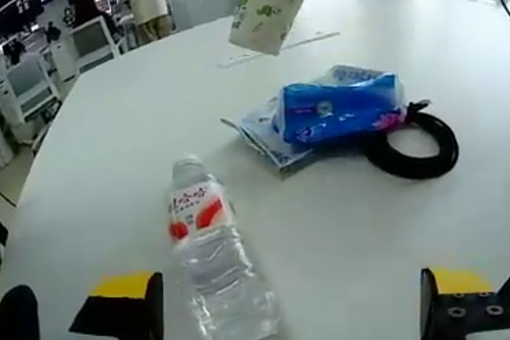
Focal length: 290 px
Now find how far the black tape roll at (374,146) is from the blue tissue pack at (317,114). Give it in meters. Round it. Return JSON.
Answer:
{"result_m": 0.07}
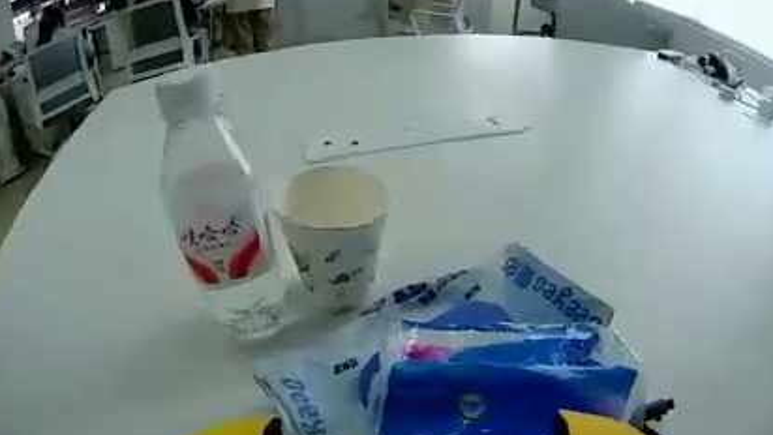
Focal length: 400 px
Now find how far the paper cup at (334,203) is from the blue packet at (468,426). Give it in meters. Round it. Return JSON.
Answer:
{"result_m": 0.16}
